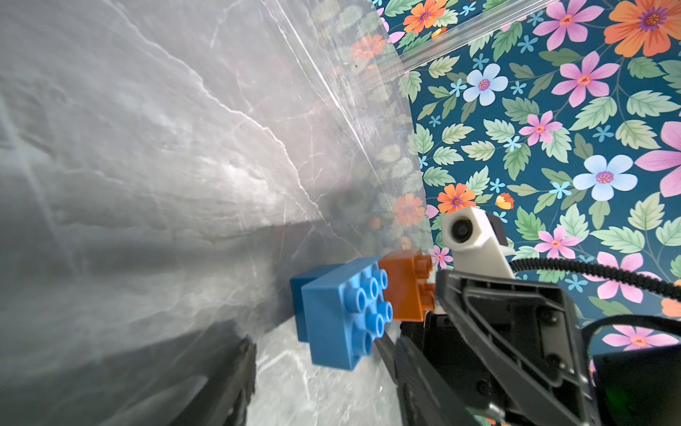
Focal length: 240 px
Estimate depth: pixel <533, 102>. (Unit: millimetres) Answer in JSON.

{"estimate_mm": 538}

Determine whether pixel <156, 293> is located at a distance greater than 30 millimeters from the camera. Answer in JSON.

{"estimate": true}

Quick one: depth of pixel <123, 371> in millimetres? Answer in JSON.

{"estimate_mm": 62}

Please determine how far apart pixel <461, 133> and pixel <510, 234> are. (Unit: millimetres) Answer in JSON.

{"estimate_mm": 263}

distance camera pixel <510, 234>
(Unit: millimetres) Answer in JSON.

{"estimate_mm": 581}

